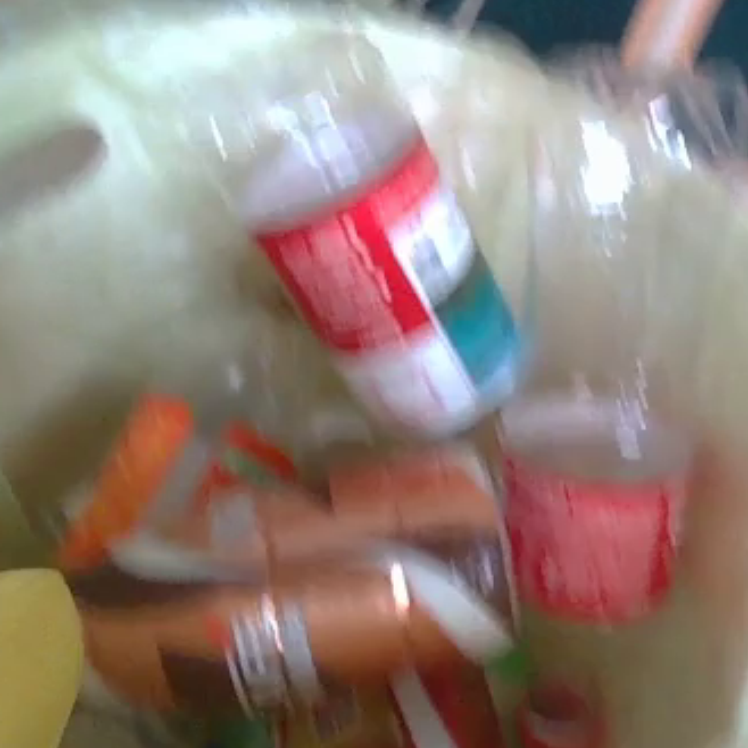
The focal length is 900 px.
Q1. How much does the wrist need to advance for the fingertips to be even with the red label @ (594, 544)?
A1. Approx. 13.6 centimetres.

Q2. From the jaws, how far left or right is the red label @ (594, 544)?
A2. 2.4 centimetres right.

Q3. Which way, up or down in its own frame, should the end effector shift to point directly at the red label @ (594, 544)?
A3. Down.

